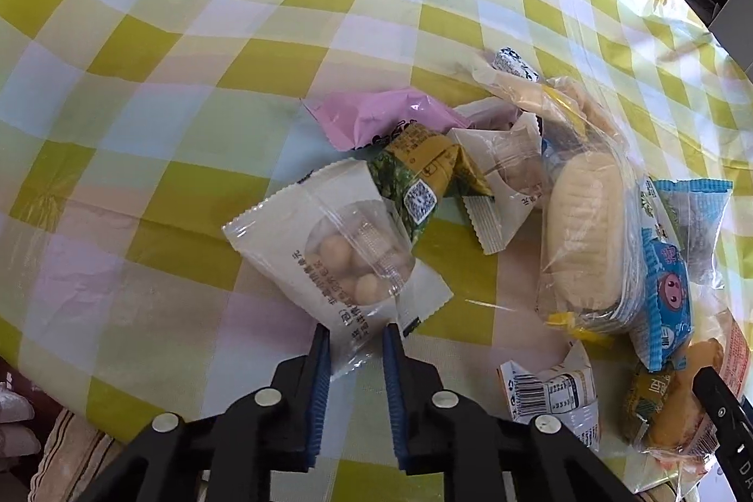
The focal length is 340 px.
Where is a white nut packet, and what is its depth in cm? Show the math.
Position in the image: (336, 202)
Endpoints: (286, 186), (382, 328)
Size in the image = √((382 - 286)² + (328 - 186)²) = 171 px
Actual size ≈ 6.2 cm
Distance from the camera = focal length · actual size / size in the image = 340 · 6.2 / 171 = 12.3 cm
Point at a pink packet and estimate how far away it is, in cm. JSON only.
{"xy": [354, 121], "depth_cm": 12.8}
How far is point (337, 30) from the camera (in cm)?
20.1
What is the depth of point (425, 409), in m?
0.076
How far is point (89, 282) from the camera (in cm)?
11.9
